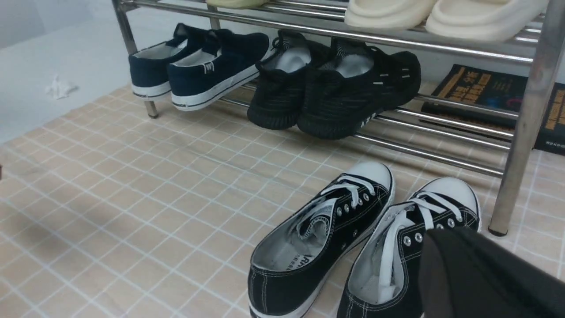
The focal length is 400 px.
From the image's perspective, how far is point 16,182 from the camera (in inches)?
26.22

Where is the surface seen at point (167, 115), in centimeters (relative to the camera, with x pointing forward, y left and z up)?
(81.8, 25.3, 10.3)

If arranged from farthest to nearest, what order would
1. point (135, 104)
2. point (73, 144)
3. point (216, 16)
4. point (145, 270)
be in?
1. point (135, 104)
2. point (73, 144)
3. point (216, 16)
4. point (145, 270)

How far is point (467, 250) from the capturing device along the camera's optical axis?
0.313 feet

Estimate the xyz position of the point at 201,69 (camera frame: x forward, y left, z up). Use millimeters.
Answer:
(668, 149, 162)

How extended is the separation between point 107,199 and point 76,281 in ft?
0.51

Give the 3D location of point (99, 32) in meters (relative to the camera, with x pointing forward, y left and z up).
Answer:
(1.376, 0.656, 0.459)

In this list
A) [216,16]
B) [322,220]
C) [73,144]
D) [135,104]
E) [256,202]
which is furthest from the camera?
[135,104]

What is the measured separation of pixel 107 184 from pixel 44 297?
0.21 metres

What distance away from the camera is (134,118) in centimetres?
82.3

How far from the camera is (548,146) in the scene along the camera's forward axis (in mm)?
630

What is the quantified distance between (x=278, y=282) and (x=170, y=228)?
22.3 cm

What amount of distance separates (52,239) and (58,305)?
124 mm

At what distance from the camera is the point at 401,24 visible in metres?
0.47

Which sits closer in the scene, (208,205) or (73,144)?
(208,205)

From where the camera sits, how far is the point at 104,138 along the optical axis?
30.11 inches

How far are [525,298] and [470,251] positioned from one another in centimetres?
1.7

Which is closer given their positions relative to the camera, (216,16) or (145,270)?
(145,270)

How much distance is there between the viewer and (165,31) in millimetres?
1264

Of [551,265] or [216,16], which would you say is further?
[216,16]

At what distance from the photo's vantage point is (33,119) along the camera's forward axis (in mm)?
867

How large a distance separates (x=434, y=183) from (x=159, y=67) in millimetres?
488

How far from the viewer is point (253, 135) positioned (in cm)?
72.9
